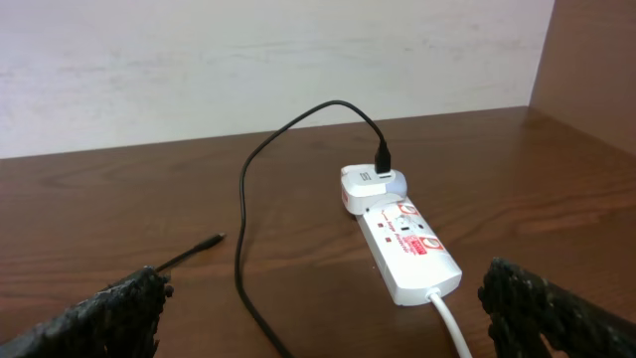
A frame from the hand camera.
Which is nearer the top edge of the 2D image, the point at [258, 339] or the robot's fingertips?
the robot's fingertips

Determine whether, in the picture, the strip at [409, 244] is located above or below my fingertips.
above

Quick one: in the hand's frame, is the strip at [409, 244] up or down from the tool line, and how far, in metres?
down 0.113

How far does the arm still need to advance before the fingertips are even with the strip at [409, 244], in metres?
0.180

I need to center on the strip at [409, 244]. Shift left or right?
right

